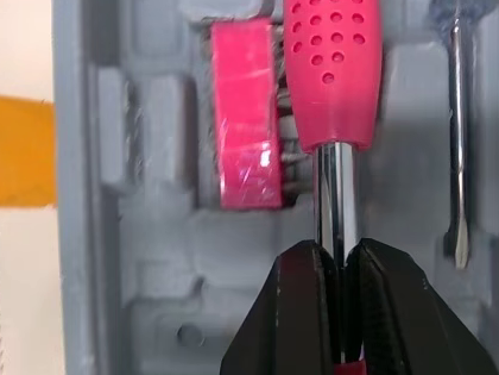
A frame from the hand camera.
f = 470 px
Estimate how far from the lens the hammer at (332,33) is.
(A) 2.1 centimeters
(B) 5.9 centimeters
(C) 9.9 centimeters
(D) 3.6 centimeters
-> C
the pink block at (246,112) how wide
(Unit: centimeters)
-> 1.6 centimeters
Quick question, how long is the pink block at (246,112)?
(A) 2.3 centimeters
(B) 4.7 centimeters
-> B
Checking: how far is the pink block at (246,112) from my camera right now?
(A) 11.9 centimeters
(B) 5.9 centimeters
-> A
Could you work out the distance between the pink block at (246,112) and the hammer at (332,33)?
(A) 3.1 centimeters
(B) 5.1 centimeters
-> A
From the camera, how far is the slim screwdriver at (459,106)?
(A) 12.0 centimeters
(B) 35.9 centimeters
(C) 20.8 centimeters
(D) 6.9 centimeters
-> A
